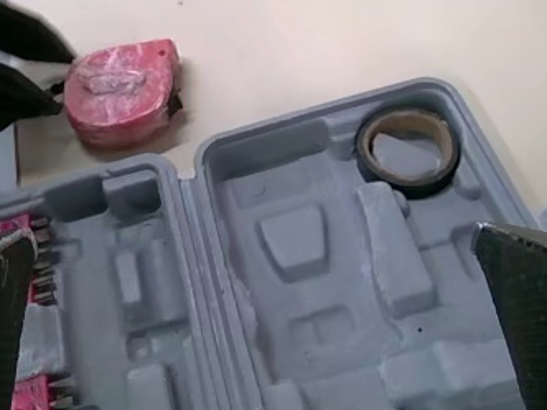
In the real scene, pixel (233, 303) and pixel (531, 264) are separated by 17.1 centimetres, point to point.
A straight line from pixel (32, 107) to pixel (481, 198) would be 22.1 centimetres long.
As for pixel (448, 282) and pixel (531, 264), the farther away is pixel (448, 282).
In this image, the depth of pixel (168, 177) is roughly 28.0 centimetres.
The depth of pixel (481, 198) is 27.6 centimetres.
Pixel (32, 107) is at a depth of 32.4 centimetres.
